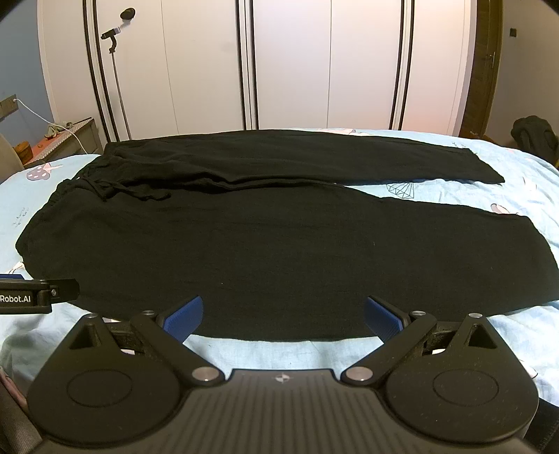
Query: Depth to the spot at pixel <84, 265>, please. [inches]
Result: 9.5 in
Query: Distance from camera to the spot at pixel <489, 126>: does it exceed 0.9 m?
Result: yes
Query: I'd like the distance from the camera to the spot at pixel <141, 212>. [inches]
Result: 12.3 in
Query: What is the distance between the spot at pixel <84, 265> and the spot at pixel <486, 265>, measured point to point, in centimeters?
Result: 45.4 cm
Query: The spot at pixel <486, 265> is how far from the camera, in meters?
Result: 0.218 m
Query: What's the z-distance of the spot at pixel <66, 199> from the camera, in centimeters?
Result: 33.9 cm
